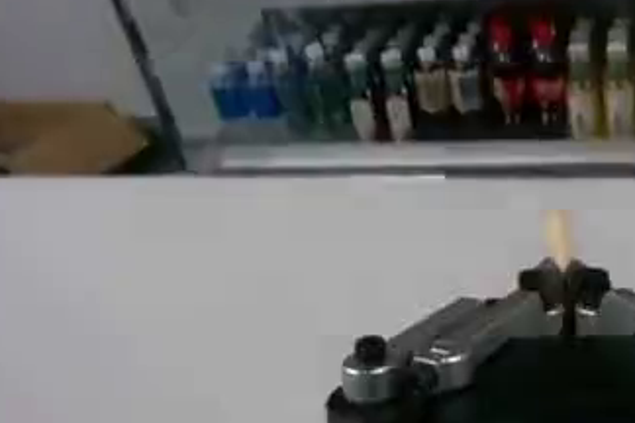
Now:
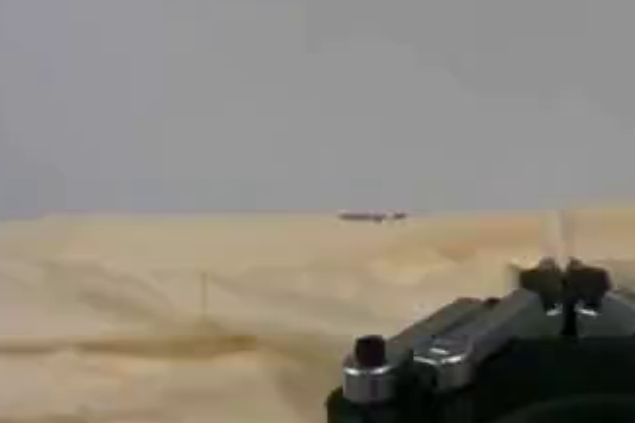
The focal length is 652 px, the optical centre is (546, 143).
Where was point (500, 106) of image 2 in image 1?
out of view
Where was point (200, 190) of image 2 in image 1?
out of view
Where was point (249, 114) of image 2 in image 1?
out of view
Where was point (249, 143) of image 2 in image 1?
out of view
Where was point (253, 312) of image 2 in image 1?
out of view
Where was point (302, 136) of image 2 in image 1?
out of view
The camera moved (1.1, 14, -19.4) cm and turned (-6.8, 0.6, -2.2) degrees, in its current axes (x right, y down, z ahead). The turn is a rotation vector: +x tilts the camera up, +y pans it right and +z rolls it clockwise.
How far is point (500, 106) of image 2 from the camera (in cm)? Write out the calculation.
Same point in image 1: out of view, so can't triangulate
Depth by eye ≈ 42.0 cm
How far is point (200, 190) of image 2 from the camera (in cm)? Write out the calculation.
Same point in image 1: out of view, so can't triangulate
Depth by eye ≈ 36.5 cm
